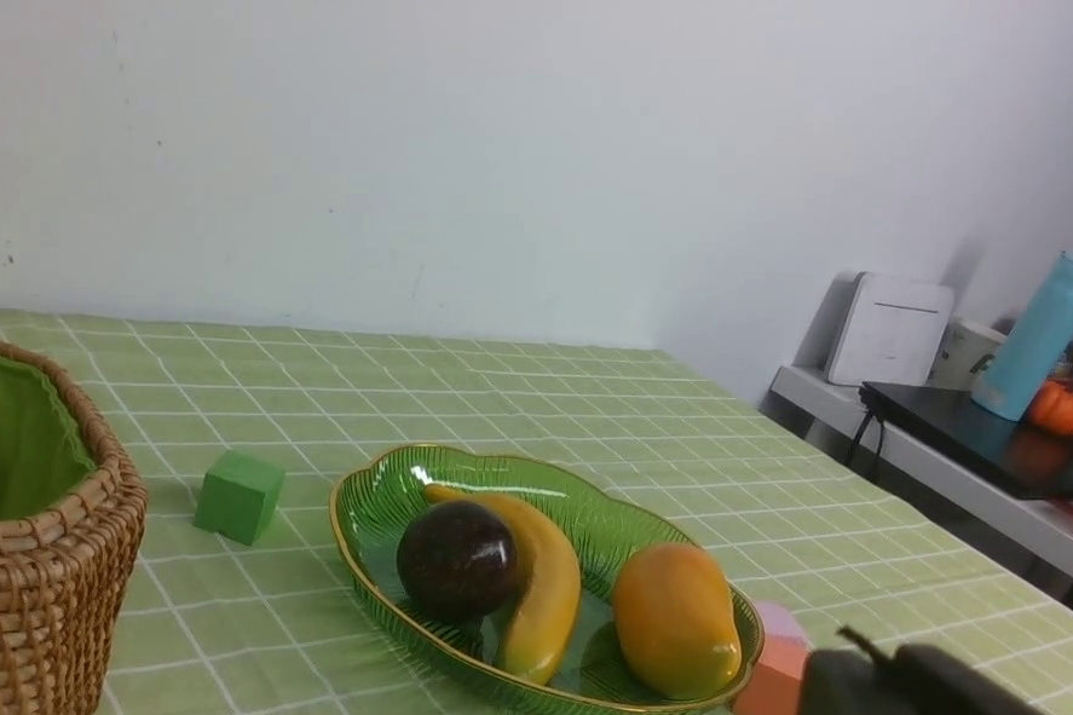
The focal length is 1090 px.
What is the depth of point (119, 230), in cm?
82.7
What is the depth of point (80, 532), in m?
0.363
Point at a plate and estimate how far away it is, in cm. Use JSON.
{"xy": [390, 503], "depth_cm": 67.5}
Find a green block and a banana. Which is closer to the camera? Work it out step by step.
Green block: pixel (238, 494), depth ≈ 59.2 cm
Banana: pixel (540, 627), depth ≈ 53.6 cm
Comparison: 53.6 < 59.2
Closer: banana
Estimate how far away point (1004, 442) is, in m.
1.356
